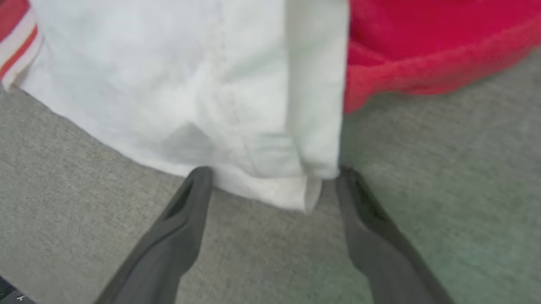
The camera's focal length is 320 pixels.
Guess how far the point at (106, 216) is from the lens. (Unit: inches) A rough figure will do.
5 inches
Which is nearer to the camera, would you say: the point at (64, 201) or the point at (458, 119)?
the point at (458, 119)
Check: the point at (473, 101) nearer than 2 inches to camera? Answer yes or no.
no
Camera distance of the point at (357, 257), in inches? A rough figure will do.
3 inches
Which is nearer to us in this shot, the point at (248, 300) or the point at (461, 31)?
the point at (461, 31)
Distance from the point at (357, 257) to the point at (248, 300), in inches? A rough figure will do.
2 inches
